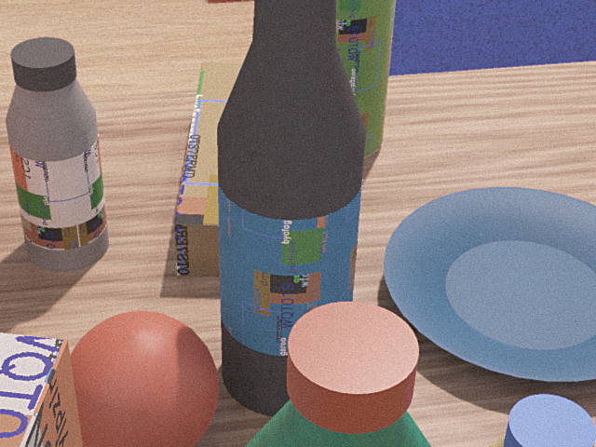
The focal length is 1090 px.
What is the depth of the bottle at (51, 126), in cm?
57.3
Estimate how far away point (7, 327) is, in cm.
54.0
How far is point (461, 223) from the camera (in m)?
0.600
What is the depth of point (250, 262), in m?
0.447
